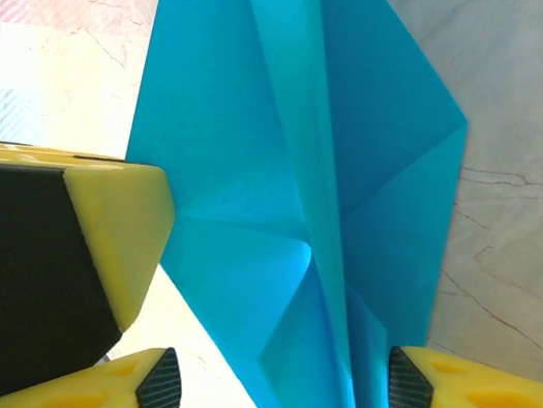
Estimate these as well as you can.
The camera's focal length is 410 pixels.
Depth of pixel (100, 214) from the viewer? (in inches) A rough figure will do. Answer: 3 in
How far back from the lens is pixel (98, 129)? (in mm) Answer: 248 mm
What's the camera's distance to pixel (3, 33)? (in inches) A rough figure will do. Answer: 16 in
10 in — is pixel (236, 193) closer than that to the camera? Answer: yes
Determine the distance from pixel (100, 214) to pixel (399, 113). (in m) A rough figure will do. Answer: 0.07 m
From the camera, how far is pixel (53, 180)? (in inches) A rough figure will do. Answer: 3 in
